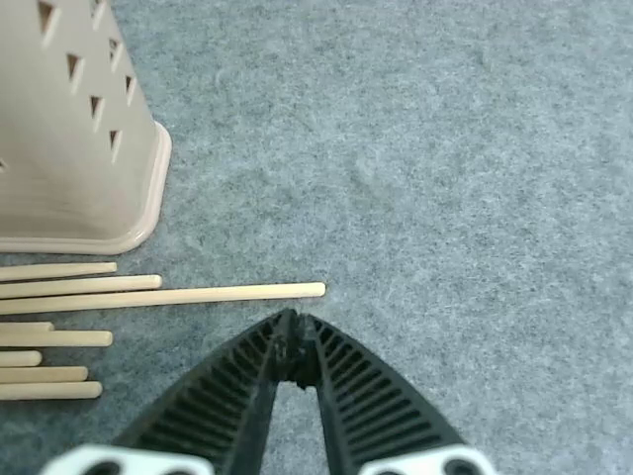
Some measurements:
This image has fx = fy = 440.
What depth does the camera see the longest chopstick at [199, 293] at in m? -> 0.176
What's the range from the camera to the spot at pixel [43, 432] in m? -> 0.152
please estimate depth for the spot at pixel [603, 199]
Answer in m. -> 0.212
